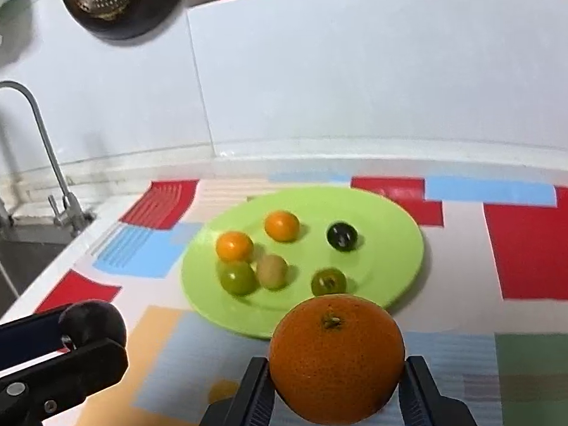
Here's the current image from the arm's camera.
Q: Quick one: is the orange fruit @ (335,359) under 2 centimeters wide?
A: No
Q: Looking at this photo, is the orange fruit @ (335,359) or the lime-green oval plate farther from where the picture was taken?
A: The lime-green oval plate
